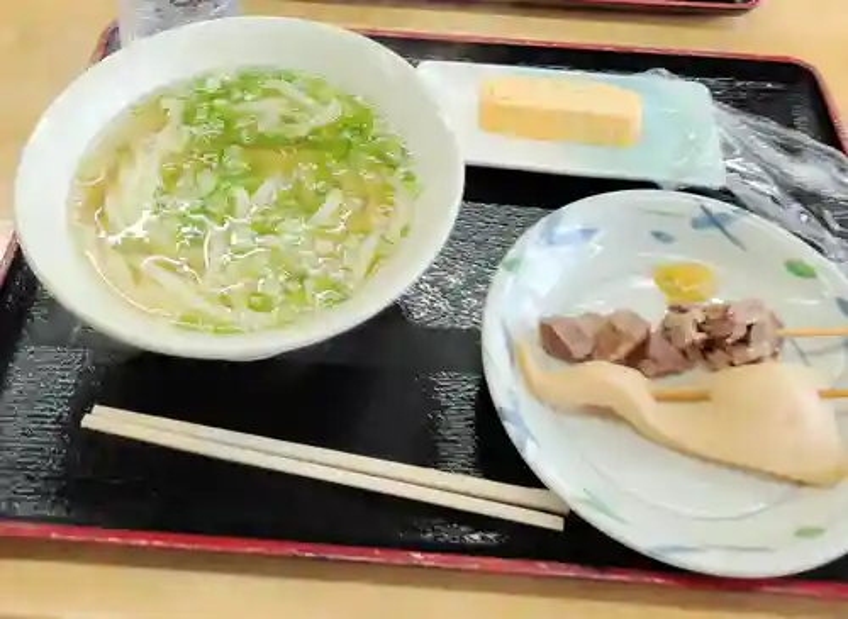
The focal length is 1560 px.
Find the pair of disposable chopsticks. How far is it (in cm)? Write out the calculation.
Location: (340, 467)
Opposite edges: (85, 416), (567, 511)
Apparent size = sqrt((567 - 85)**2 + (511 - 416)**2) = 491 px
Actual size ~ 19.2 cm
Depth = focal length * actual size / apparent size = 1560 * 19.2 / 491 = 61.0 cm
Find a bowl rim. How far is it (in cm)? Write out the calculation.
Location: (251, 340)
Opposite edges: (17, 228), (458, 204)
Apparent size = sqrt((458 - 17)**2 + (228 - 204)**2) = 442 px
Actual size ~ 16.6 cm
Depth = focal length * actual size / apparent size = 1560 * 16.6 / 442 = 58.6 cm
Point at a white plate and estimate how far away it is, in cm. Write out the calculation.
Location: (648, 160)
Opposite edges: (438, 102), (719, 146)
Apparent size = sqrt((719 - 438)**2 + (146 - 102)**2) = 284 px
Actual size ~ 13.5 cm
Depth = focal length * actual size / apparent size = 1560 * 13.5 / 284 = 74.2 cm
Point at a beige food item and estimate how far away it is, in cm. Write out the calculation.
Location: (560, 111)
Opposite edges: (480, 102), (640, 117)
Apparent size = sqrt((640 - 480)**2 + (117 - 102)**2) = 161 px
Actual size ~ 7.5 cm
Depth = focal length * actual size / apparent size = 1560 * 7.5 / 161 = 72.7 cm
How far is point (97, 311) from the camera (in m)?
0.589
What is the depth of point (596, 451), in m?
0.614
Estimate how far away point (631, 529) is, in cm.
58.1
